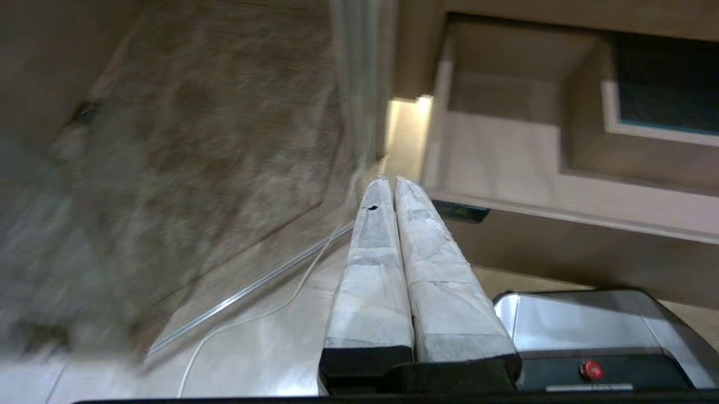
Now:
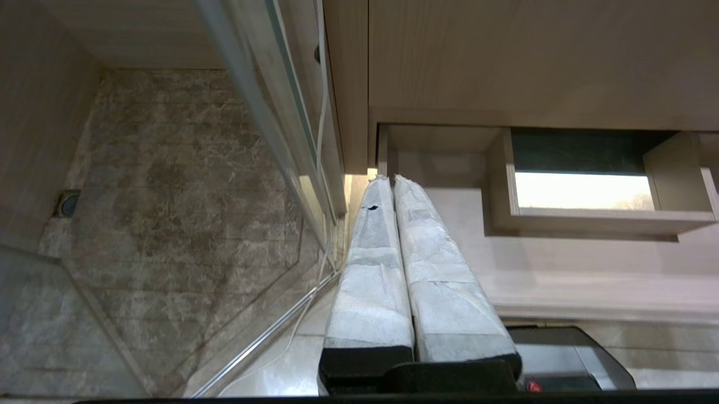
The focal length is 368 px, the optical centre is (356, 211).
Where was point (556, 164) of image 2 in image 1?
[652, 117]
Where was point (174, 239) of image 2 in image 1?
[188, 163]
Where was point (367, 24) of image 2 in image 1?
out of view
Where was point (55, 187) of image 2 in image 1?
[78, 97]
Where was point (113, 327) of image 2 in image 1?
[104, 244]
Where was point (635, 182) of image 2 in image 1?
out of view
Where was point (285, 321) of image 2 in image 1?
[295, 266]
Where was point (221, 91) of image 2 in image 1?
[265, 24]
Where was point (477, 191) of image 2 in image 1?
[552, 128]
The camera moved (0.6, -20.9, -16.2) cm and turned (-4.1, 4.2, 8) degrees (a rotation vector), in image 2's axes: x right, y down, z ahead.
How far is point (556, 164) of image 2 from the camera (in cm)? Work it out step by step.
Match in image 1: (652, 117)
Lens distortion: small
With the camera's turn undone = (652, 117) rotated by (4.1, -4.2, -8) degrees = (600, 57)
Parallax in y = 57 - 164 = -107 px
Pixels from centre = 57 - 211 = -154 px
Depth = (focal length * move down - pixels from centre * move ahead) / parallax = (368 * (-20.9) - (-154) * (-16.2)) / (-107) = (-7691.2 - 2494.8) / (-107) = -10186 / (-107) = 95.2 cm
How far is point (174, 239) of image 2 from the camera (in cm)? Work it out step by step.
Match in image 1: (188, 163)
Lens distortion: small
With the camera's turn undone = (188, 163) rotated by (4.1, -4.2, -8) degrees = (145, 161)
Parallax in y = 161 - 239 = -78 px
Pixels from centre = 161 - 211 = -50 px
Depth = (focal length * move down - pixels from centre * move ahead) / parallax = (368 * (-20.9) - (-50) * (-16.2)) / (-78) = (-7691.2 - 810) / (-78) = -8501.2 / (-78) = 109.0 cm
